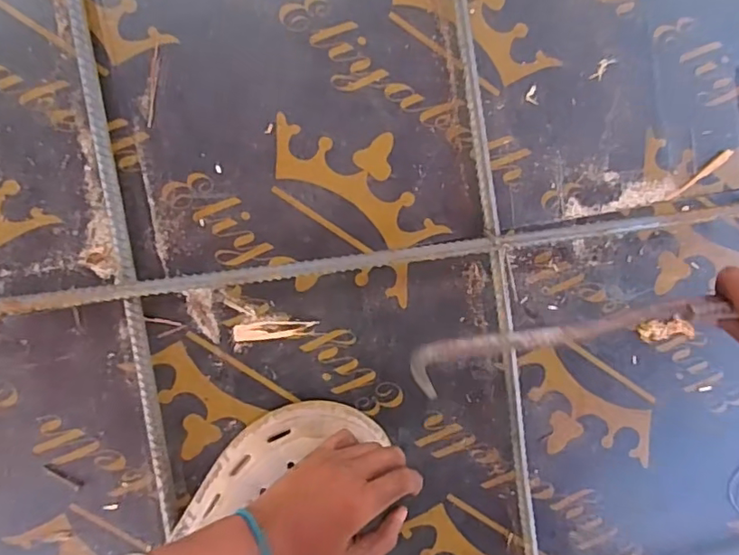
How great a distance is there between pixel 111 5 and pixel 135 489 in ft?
1.329

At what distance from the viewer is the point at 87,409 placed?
50.3 centimetres

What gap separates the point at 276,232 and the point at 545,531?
0.367 meters

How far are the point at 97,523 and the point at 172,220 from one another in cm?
26.8

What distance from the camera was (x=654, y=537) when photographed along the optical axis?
1.753 ft

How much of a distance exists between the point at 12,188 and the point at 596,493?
579 millimetres

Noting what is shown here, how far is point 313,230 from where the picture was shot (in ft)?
1.580

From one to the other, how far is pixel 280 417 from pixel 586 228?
0.305 metres

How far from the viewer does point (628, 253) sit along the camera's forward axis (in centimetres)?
49.7

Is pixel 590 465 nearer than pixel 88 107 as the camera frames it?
No

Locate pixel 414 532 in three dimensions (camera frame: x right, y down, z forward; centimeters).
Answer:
(4.2, 23.3, 53.0)

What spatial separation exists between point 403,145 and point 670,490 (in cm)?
41.3

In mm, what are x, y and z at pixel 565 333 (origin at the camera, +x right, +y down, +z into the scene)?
(111, 32, 313)

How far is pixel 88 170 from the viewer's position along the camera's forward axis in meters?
0.475

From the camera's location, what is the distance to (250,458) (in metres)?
0.484

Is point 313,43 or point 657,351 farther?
point 657,351

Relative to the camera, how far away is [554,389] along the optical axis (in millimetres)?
511

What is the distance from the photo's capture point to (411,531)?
52.9cm

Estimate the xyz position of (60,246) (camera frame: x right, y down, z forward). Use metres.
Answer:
(-0.256, -0.027, 0.487)

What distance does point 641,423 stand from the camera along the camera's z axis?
0.513 meters
